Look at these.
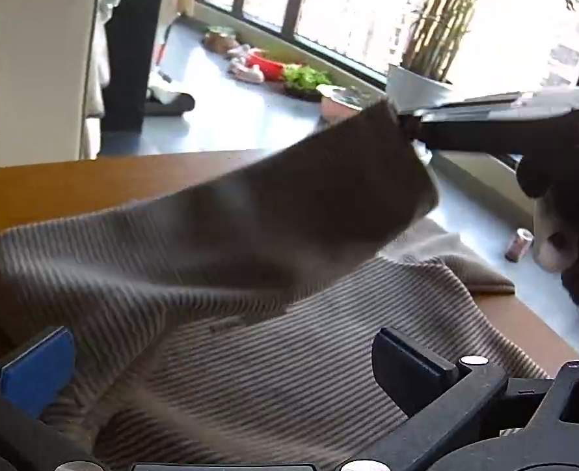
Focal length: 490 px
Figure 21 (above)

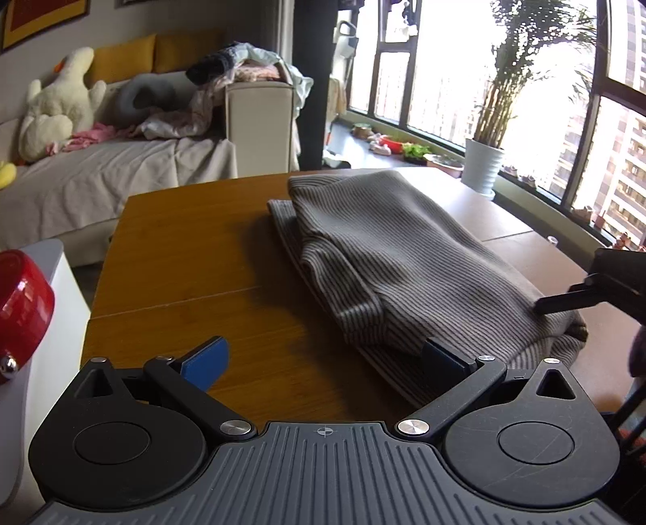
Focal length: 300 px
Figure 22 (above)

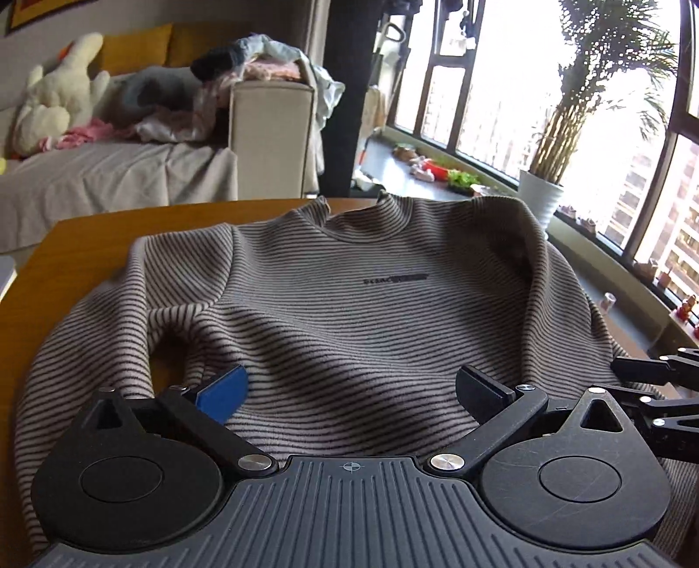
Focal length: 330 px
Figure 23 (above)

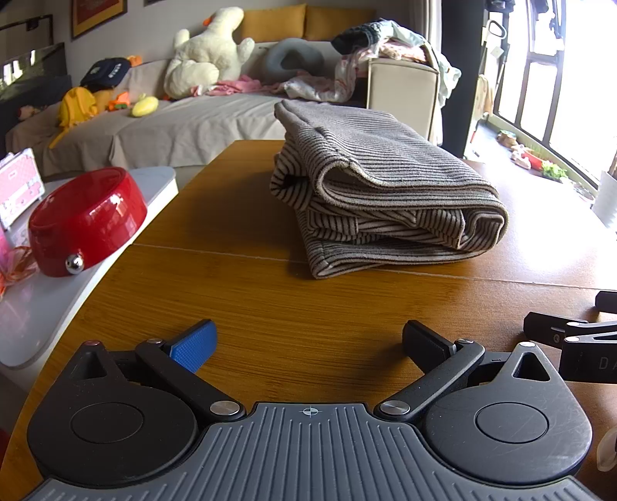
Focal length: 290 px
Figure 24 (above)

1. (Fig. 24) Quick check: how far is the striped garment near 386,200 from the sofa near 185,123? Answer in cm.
108.0 centimetres
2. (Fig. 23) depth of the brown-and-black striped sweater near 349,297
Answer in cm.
20.5 centimetres
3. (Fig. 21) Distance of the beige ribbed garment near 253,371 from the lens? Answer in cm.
25.9 centimetres
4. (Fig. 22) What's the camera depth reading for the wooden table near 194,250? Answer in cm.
28.0 centimetres
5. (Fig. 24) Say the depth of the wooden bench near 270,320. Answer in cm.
16.1 centimetres
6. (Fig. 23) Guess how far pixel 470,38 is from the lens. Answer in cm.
219.8 centimetres
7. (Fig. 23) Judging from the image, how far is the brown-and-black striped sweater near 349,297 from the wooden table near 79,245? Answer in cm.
27.3 centimetres
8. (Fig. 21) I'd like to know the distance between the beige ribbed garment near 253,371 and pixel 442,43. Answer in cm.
200.6 centimetres
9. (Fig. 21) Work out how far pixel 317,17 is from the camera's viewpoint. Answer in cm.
295.1 centimetres
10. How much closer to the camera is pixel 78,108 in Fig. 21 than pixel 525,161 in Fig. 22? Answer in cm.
80.6 centimetres
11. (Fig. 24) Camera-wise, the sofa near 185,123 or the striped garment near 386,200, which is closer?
The striped garment
